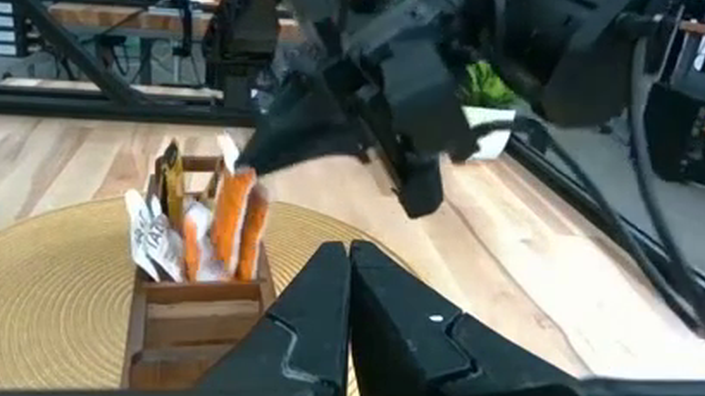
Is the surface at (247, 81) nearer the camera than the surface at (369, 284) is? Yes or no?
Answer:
no
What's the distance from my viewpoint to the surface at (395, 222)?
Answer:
0.529 metres
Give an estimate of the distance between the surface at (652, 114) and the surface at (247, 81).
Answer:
3.333 metres
